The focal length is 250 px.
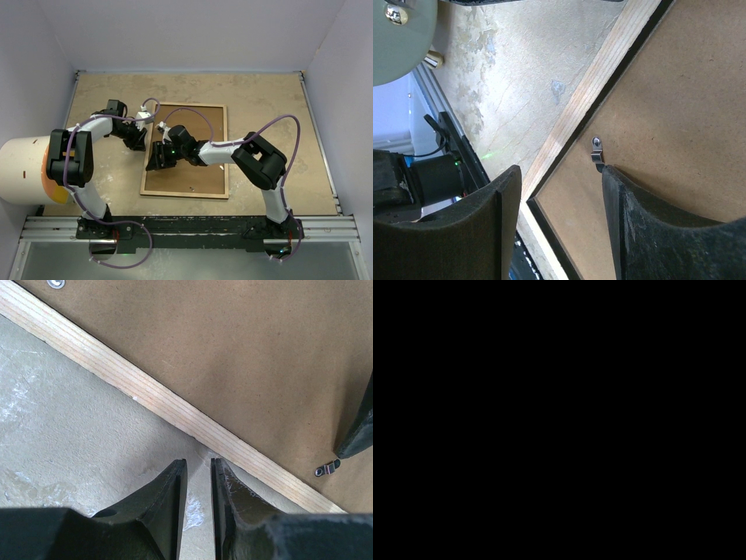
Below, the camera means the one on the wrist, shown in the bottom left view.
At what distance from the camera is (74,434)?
14.6cm

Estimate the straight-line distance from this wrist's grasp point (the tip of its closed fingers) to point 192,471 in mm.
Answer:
17

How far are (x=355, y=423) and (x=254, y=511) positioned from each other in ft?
0.363

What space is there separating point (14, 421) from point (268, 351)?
0.146 m

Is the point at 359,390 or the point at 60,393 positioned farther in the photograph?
the point at 359,390

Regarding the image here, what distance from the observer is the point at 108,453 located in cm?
15.1

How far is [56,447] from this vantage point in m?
0.145

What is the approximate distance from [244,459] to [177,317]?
0.304 ft

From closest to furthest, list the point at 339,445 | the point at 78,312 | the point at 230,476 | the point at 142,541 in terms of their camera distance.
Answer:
the point at 142,541, the point at 230,476, the point at 78,312, the point at 339,445

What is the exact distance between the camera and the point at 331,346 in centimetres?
15.6

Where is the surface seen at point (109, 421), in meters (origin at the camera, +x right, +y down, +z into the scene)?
(-0.043, 0.001, 0.148)

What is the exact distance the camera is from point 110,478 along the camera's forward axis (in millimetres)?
154

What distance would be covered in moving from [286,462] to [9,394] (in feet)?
0.543

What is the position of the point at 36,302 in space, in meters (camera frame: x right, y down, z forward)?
(-0.073, -0.057, 0.130)

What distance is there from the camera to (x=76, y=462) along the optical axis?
0.489 ft

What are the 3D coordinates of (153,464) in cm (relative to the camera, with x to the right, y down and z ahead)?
(-1.9, 2.7, 15.7)

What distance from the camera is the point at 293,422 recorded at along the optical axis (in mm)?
160

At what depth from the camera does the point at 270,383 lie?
15.3 centimetres

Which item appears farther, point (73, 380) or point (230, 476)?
point (73, 380)

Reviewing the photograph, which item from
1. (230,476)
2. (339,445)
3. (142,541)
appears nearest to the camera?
(142,541)

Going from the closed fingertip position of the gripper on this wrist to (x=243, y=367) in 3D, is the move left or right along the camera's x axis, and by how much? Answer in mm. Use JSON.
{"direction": "right", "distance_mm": 26}

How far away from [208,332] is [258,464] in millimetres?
87

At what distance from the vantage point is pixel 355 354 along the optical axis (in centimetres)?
16.1

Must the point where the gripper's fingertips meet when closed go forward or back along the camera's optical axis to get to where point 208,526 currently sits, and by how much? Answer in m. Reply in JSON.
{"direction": "forward", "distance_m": 0.025}

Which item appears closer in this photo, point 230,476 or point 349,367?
point 230,476

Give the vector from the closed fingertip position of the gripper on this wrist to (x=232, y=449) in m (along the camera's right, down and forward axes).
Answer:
(0.020, -0.009, 0.004)
